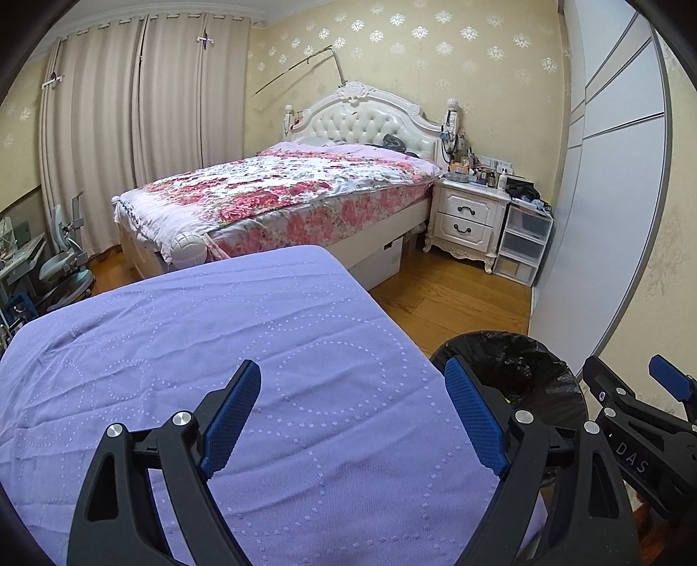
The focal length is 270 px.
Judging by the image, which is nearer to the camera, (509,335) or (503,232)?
(509,335)

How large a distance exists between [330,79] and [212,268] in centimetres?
267.8

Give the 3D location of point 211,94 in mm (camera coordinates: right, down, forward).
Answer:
(-1558, -2199, 2043)

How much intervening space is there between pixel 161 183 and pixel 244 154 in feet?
6.011

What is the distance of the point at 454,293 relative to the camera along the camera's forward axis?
4.884 ft

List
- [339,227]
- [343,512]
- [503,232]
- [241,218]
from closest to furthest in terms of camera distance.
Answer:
[343,512] < [241,218] < [339,227] < [503,232]

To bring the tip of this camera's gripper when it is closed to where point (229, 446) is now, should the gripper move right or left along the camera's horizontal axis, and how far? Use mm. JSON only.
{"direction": "left", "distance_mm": 41}

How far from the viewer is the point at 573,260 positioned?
74.4cm

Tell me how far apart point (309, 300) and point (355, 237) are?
33.51 inches

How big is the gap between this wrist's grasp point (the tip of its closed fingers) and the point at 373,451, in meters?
0.099

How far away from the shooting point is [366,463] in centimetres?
16.9

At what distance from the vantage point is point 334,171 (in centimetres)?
124.6

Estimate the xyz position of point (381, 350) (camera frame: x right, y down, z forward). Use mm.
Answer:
(30, 59, 267)

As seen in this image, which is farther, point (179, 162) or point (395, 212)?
point (179, 162)

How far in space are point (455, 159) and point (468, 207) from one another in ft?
1.699

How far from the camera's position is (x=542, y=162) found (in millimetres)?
1443

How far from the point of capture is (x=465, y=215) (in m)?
1.617

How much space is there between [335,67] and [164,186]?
2.031 metres

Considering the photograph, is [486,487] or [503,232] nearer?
[486,487]

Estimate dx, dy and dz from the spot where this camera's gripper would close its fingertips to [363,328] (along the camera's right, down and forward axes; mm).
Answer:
(13, 5, 164)

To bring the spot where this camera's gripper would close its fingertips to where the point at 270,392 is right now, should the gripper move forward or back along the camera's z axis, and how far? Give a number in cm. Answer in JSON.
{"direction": "forward", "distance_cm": 8.6}

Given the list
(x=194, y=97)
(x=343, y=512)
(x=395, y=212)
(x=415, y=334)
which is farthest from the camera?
(x=194, y=97)

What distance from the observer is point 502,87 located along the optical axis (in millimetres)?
1339

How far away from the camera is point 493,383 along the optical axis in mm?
396

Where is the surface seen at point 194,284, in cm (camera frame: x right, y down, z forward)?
(-24.2, -1.2, 36.0)

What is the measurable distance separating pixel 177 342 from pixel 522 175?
2.214 meters

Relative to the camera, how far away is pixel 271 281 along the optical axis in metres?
0.371
